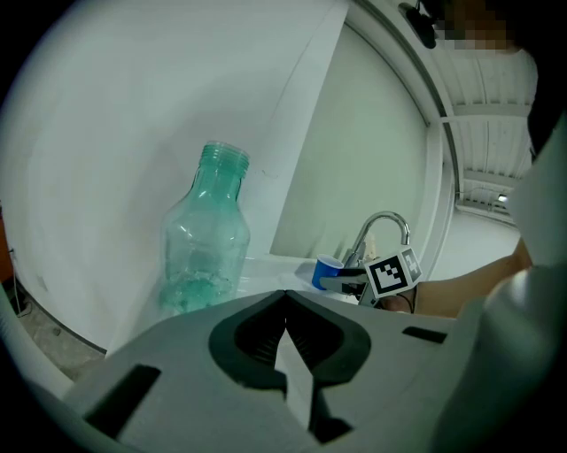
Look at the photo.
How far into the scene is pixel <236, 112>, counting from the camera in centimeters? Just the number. 23.2
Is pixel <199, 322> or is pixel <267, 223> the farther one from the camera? pixel <267, 223>
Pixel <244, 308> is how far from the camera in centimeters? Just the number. 7.5
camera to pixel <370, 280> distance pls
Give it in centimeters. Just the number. 19.6
